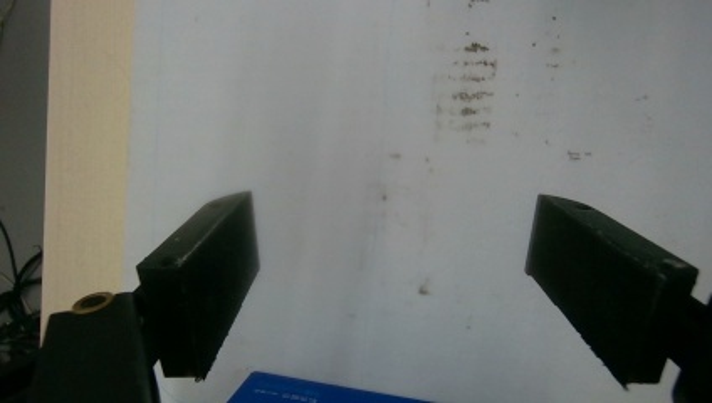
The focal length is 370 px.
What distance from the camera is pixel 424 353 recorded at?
274 millimetres

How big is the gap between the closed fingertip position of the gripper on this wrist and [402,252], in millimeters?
163

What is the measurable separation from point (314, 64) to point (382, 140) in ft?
0.25

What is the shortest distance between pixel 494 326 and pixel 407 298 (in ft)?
0.22

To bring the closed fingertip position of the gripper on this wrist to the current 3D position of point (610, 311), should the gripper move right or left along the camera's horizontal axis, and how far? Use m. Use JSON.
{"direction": "right", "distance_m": 0.044}

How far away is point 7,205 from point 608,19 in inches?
59.69

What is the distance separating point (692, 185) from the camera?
24.9 cm

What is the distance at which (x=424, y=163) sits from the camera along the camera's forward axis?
267mm

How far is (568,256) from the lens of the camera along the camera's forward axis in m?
0.09

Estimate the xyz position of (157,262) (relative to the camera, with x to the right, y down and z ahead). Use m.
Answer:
(-0.037, 0.011, 0.066)

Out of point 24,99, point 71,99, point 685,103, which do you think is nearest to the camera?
point 685,103

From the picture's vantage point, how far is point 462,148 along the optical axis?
0.26 metres

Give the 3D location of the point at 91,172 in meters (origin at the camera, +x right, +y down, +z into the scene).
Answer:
(-0.216, -0.024, 0.295)

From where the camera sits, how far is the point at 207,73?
0.28 metres

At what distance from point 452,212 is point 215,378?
23.0cm

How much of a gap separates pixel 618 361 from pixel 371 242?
8.04 inches

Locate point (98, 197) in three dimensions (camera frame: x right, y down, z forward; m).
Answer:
(-0.211, -0.004, 0.296)

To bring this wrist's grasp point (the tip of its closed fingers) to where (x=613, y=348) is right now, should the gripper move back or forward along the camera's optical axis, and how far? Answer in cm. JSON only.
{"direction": "back", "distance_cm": 3.8}

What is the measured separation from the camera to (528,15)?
0.832 ft

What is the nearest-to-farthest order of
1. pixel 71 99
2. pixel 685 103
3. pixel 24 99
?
pixel 685 103 < pixel 71 99 < pixel 24 99

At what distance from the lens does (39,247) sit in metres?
1.08

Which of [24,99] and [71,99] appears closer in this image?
[71,99]

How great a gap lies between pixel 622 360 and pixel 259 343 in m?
0.26

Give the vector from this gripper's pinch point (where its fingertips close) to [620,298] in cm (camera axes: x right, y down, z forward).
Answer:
(4.4, 1.2, -4.0)

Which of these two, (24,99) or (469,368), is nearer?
(469,368)

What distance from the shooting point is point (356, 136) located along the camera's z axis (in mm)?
271

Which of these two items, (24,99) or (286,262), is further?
(24,99)
